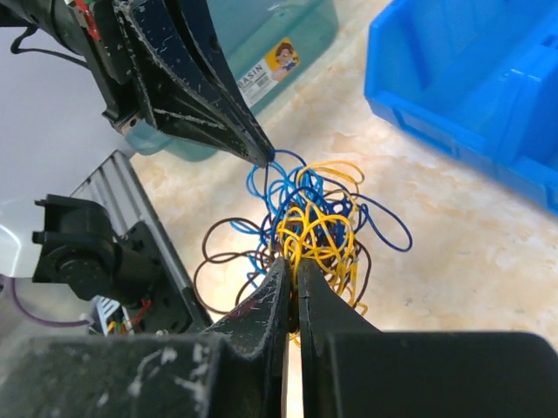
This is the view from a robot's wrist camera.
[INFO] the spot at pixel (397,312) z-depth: 318 mm
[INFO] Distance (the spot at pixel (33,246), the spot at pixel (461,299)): 377 mm
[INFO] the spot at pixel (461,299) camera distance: 295 mm
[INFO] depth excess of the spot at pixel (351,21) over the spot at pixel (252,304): 437 mm
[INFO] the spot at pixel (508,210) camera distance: 306 mm
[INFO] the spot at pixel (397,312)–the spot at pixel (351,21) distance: 417 mm
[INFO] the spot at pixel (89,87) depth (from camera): 626 mm
